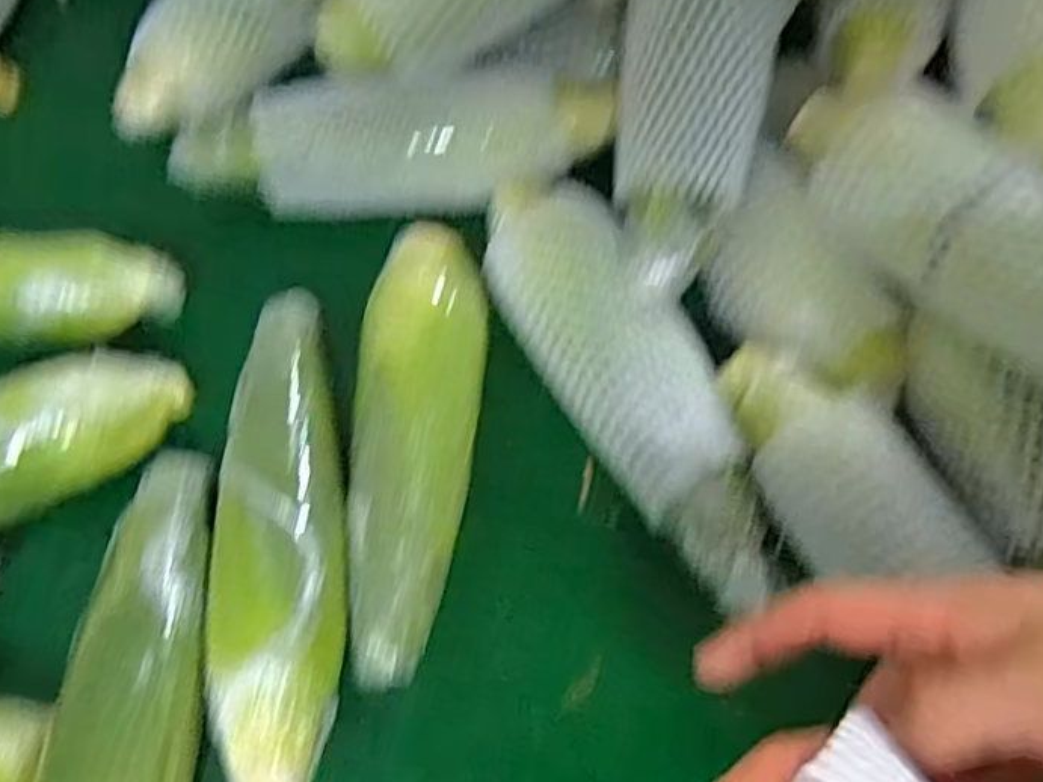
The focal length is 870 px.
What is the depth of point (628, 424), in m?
0.43
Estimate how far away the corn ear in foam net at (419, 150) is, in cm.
50.9
